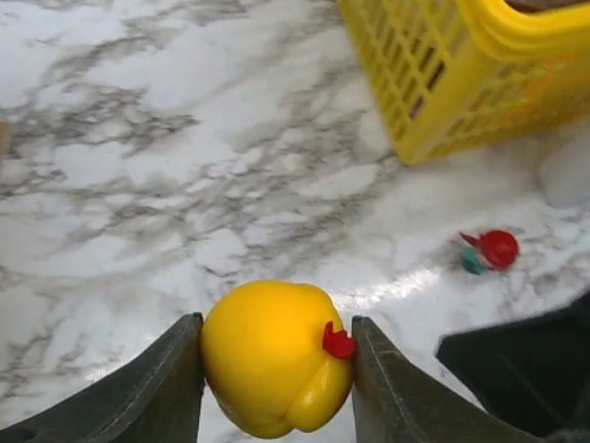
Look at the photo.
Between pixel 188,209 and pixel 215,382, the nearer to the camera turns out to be pixel 215,382.
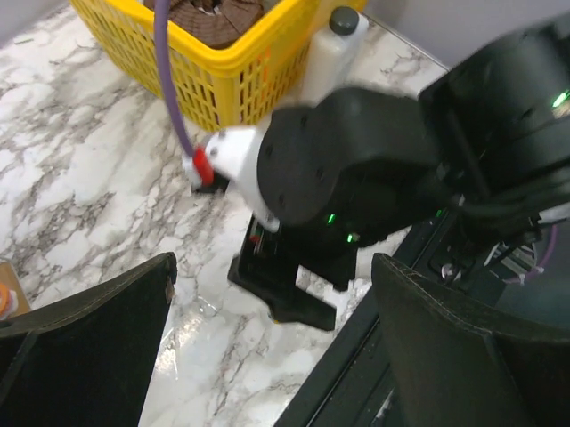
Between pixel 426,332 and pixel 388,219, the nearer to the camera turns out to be pixel 426,332.
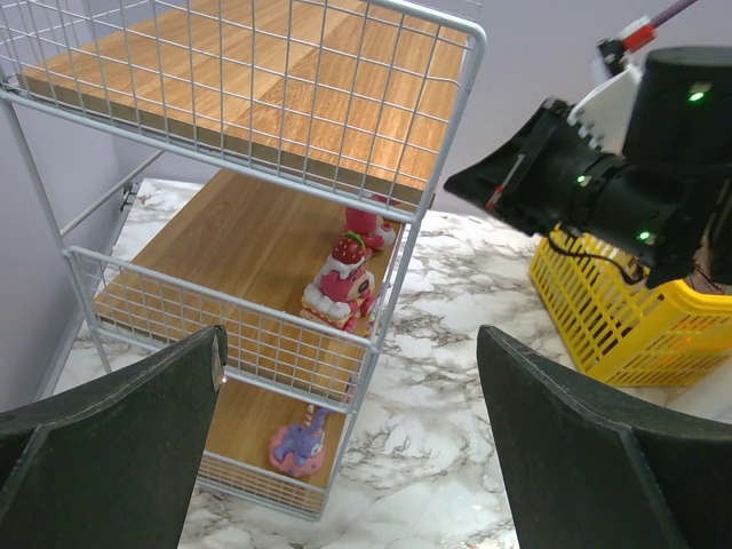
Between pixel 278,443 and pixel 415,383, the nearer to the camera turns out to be pixel 278,443.
